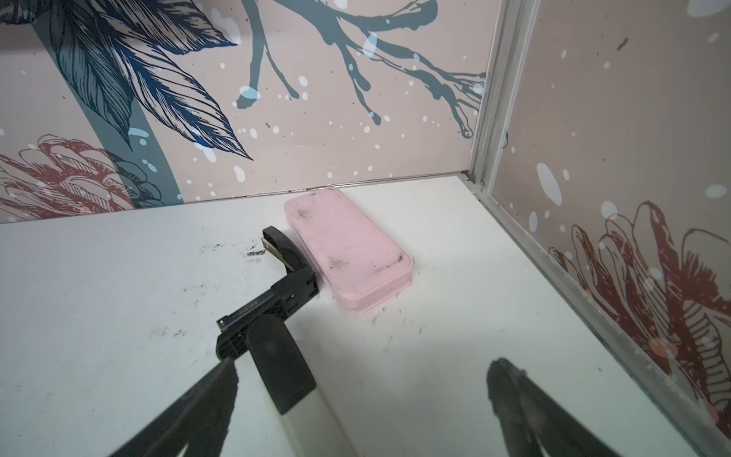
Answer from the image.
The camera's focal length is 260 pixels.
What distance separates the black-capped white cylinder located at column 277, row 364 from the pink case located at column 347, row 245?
15 centimetres
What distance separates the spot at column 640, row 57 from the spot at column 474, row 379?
31 centimetres
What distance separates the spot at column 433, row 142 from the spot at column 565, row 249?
26 centimetres
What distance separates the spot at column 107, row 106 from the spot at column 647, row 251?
71 centimetres
